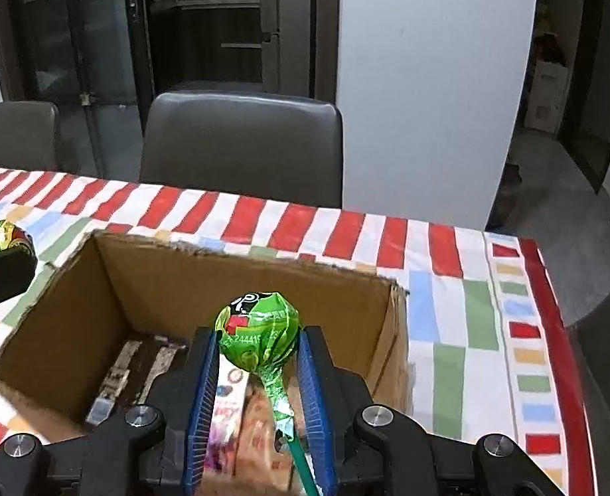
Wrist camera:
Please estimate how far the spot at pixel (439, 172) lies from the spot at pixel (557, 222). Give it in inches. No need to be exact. Estimated: 44in.
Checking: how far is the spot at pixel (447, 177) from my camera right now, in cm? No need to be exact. Estimated at 135cm.
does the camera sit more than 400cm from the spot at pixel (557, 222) no
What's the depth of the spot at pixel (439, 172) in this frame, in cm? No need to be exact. Roughly 135cm.
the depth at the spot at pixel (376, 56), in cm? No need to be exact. About 115cm from the camera.
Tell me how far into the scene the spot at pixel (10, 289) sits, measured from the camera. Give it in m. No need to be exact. I'd say 0.12m.
